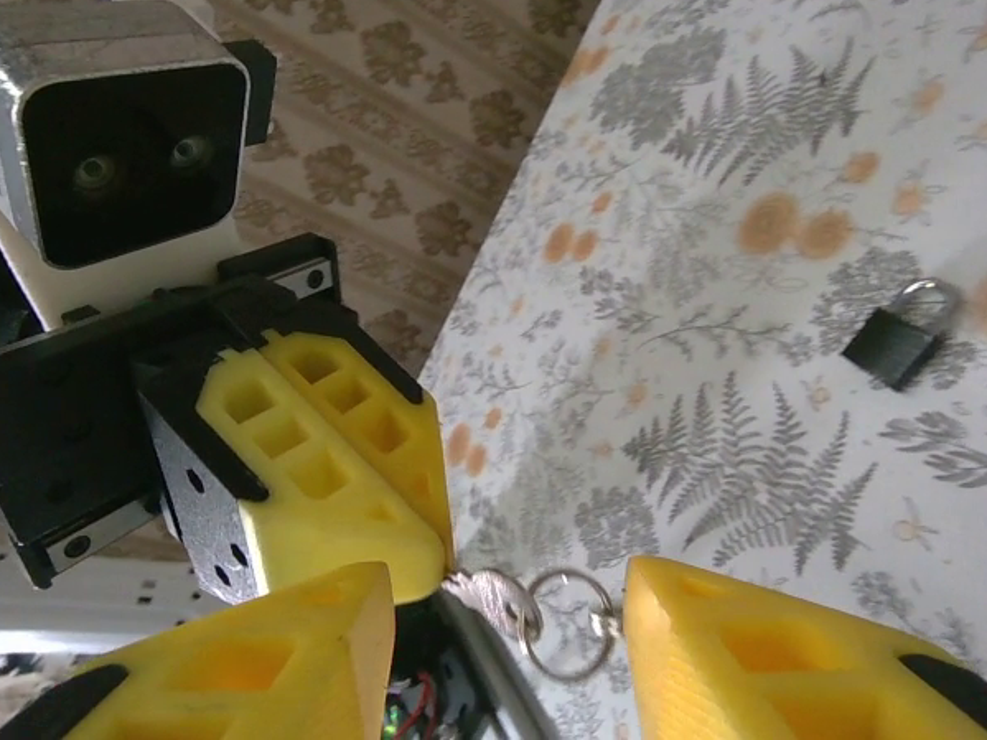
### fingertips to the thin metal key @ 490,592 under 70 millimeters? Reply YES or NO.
YES

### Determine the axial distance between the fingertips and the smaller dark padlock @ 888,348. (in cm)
18.4 centimeters

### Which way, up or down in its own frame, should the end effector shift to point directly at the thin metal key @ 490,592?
down

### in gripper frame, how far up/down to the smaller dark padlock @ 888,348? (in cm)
down 5.0 centimeters

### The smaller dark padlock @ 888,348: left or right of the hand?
right

